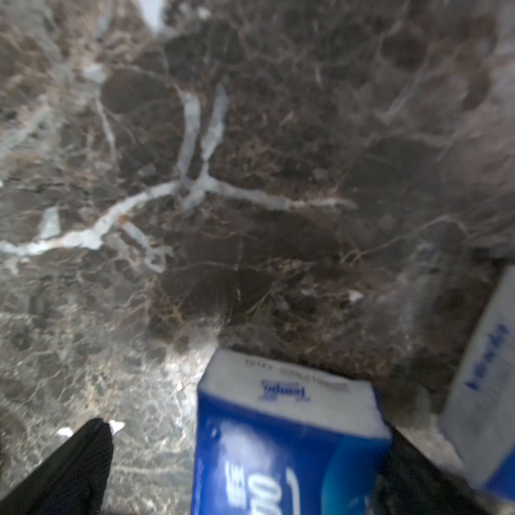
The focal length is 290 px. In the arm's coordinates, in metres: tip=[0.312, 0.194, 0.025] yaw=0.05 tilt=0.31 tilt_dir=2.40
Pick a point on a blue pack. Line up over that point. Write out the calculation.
Blue pack: pixel (285, 445)
Going straight down, the gripper lands at: (234, 429)
Gap right in the picture ≈ 0.017 m
Gap up in the picture ≈ 0.012 m (measured in the arm's xy plane; from this camera angle, the point appears below the landing spot)
Picture right, in the arm's axes = (cos(yaw), sin(yaw)) = (cos(0.05), sin(0.05)) = (0.999, 0.050)
Picture up, in the arm's axes = (-sin(yaw), cos(yaw)) = (-0.050, 0.999)
Move = gap right × picture right + gap up × picture up = 0.017 × (0.999, 0.050) + 0.012 × (-0.050, 0.999) = (0.016, 0.013) m
New position = tip + move = (0.312, 0.194) + (0.016, 0.013) = (0.328, 0.207) m
Distance to move = √(0.016² + 0.013²) = 0.021 m
Lined up to begin with (within 0.02 m)? 0.021 ≥ 0.02, so no
